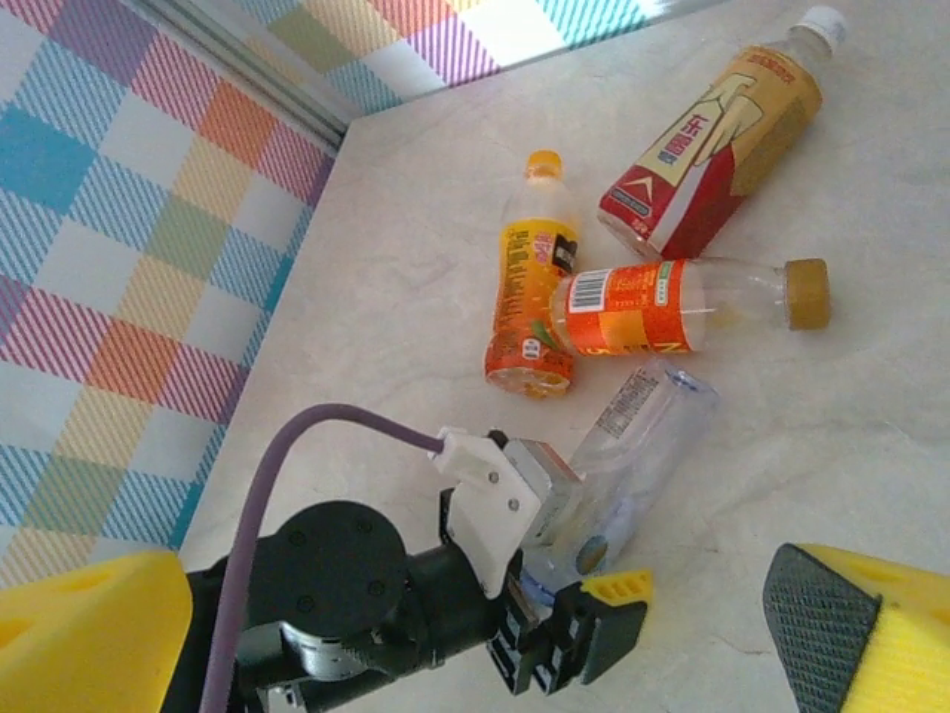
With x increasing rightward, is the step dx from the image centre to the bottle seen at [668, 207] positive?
yes
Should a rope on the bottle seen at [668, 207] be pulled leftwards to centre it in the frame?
yes
